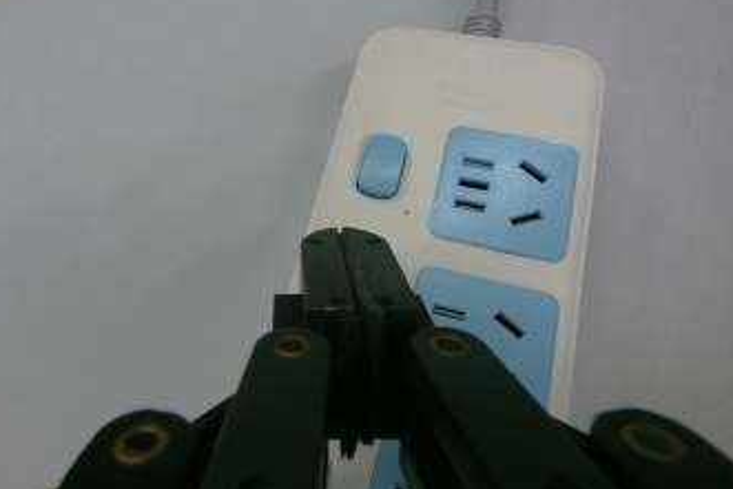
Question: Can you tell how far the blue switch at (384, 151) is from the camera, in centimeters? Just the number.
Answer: 13.5

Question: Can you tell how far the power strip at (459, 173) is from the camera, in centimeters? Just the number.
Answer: 13.1

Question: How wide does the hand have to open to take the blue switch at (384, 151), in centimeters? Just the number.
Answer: 1.2

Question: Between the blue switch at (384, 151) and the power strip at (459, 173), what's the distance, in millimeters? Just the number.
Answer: 21

